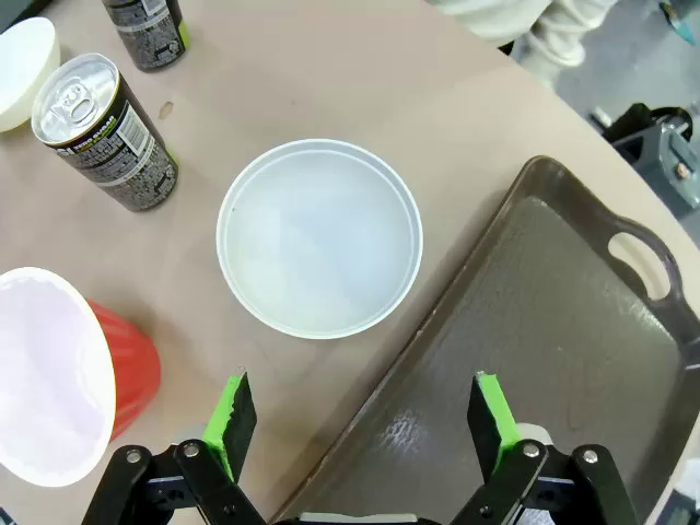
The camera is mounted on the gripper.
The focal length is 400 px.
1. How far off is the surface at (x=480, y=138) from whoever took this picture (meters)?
0.294
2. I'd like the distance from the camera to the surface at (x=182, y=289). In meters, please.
0.244
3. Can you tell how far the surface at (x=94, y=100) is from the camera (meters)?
0.142
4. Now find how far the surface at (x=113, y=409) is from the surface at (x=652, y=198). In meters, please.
0.460
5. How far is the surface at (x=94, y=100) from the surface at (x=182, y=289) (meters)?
0.137
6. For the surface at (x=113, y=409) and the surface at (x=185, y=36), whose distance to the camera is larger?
surface at (x=185, y=36)
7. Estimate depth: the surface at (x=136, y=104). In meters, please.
0.170
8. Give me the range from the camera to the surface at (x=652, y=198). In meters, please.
0.315
